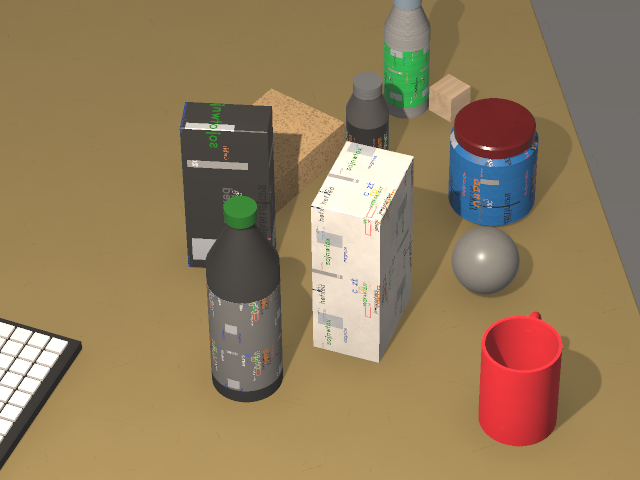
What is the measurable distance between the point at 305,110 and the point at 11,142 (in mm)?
315

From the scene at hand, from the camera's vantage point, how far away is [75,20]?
2.773 meters

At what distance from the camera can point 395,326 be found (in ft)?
7.875

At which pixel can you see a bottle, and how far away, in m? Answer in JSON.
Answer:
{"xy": [368, 112], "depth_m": 2.513}

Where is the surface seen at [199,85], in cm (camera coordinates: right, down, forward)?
(-13.1, -16.8, 268.5)

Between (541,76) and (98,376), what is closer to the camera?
(98,376)

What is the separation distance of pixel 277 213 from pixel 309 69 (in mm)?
238

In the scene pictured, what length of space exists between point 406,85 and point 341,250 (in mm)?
371

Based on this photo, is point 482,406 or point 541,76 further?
point 541,76

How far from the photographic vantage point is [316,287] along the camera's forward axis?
7.652 feet

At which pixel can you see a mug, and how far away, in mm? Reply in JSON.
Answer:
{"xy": [519, 380], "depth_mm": 2230}

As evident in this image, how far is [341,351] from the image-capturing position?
2378 millimetres

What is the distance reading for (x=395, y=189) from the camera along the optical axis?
7.474 ft

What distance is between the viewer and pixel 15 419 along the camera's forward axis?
229.9cm

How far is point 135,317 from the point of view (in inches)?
95.29

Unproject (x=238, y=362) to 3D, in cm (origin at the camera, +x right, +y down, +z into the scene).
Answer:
(-7.6, 11.4, 229.9)

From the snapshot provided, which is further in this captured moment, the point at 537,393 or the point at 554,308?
the point at 554,308

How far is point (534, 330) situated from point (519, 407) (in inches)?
3.00

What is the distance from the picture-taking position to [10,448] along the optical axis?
89.79 inches
